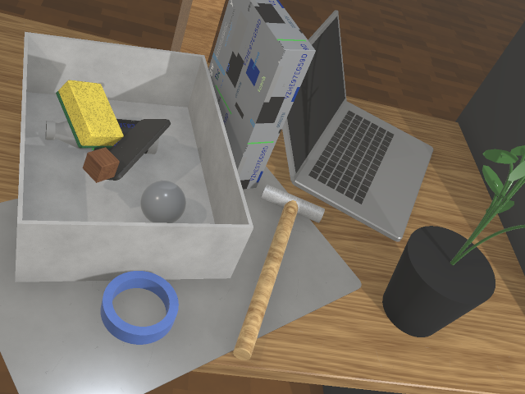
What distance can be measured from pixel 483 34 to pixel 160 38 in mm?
2529

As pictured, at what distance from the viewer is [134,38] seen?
115.14 inches

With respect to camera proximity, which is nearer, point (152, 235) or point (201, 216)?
point (152, 235)

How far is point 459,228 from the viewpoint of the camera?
1152mm

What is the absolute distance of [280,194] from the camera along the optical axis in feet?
3.345

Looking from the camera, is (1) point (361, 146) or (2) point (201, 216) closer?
(2) point (201, 216)

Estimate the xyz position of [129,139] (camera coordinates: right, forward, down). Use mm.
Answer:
(-210, 938, -90)

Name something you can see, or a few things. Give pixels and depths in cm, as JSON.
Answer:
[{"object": "phone", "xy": [137, 144], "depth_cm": 91.8}]

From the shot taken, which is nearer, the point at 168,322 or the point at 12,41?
the point at 168,322

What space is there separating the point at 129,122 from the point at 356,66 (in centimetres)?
262.9

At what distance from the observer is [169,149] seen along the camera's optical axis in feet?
3.425

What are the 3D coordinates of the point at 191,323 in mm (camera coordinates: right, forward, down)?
(-98, 822, 175)

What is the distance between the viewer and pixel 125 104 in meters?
1.090

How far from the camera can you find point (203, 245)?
81.8cm

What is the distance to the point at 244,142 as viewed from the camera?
95.6 cm

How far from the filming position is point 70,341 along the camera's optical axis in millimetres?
751

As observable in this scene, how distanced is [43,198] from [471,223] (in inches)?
31.29

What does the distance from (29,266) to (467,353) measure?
0.669 m
